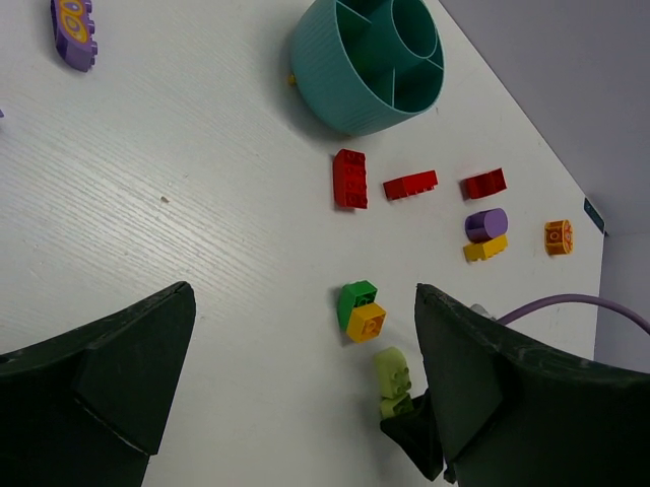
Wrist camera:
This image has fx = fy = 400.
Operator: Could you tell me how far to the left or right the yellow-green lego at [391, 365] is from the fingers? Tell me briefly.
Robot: 3.4 inches to the right, more or less.
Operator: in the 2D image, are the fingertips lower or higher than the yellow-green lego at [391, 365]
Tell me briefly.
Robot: In the 2D image, the fingertips appear higher than the yellow-green lego at [391, 365].
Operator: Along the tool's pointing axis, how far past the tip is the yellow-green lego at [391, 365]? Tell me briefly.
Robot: 3.8 inches forward.
